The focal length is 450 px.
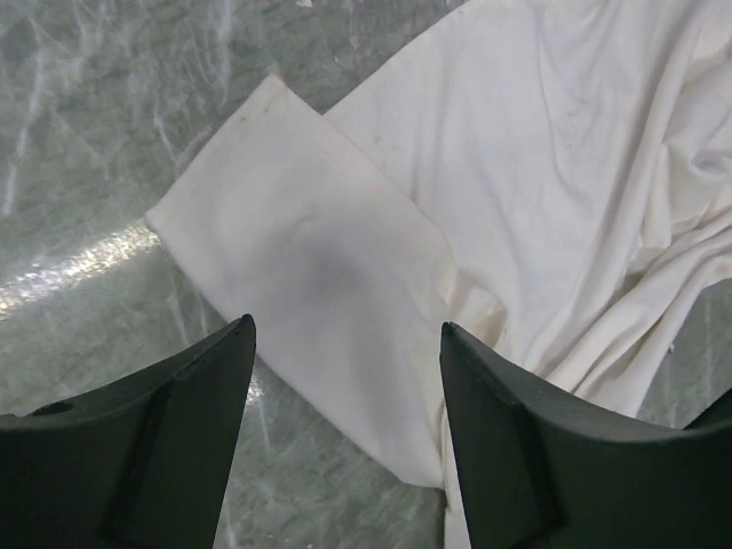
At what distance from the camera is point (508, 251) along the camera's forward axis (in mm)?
309

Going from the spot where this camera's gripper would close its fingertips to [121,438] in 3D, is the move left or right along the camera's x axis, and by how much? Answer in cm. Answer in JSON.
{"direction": "left", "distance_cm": 3.2}

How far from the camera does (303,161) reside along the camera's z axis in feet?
0.858

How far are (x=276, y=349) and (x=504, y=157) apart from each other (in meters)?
0.198

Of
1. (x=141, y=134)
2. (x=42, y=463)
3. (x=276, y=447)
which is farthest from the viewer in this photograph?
(x=276, y=447)

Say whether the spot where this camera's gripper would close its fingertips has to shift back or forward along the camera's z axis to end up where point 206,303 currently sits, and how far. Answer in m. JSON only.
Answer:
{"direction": "forward", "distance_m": 0.099}

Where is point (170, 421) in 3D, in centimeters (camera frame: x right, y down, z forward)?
(-3.8, 2.8, 8.7)

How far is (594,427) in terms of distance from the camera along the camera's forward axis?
67 mm

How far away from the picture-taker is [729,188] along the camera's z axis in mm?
357

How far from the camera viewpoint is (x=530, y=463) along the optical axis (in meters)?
0.070

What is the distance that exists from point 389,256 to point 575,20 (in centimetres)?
22.3

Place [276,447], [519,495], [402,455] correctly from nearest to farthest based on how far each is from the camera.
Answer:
[519,495] < [276,447] < [402,455]

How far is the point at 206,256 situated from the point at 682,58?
1.313 feet

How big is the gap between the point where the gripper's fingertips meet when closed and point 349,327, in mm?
126

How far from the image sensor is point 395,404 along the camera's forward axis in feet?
0.943

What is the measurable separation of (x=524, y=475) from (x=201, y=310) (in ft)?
0.693

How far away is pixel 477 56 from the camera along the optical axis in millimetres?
295

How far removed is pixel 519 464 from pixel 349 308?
20.3 cm

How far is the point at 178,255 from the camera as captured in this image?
242 mm

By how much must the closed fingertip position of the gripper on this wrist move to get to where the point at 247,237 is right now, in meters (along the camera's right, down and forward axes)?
(-0.060, -0.040, 0.104)

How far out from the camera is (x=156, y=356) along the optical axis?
0.793ft

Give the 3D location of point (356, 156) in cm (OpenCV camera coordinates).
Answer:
(-0.5, -7.3, 27.1)

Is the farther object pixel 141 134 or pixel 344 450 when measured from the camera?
pixel 344 450

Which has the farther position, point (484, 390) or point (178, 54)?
point (178, 54)

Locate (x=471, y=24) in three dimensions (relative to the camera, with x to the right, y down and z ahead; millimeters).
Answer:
(71, -167, 293)

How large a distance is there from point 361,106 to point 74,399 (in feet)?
0.768
